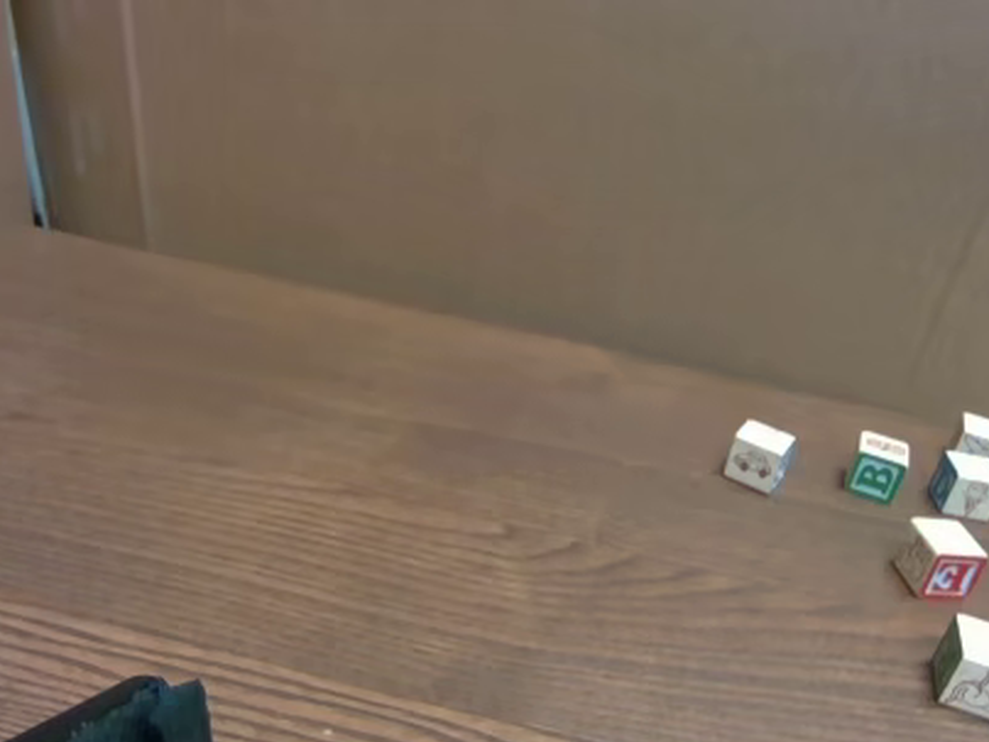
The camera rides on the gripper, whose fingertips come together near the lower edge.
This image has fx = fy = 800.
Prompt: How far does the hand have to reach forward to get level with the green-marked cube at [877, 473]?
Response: Around 13.8 inches

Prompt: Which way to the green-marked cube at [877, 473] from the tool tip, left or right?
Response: Right

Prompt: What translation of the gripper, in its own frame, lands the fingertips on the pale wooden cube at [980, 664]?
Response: 6.6 inches right, then 6.0 inches down, then 7.1 inches forward

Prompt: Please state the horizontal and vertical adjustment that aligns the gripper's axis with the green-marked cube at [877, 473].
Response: 7.2 inches right, then 6.1 inches down

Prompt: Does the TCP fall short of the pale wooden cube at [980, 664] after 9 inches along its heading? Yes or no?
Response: No

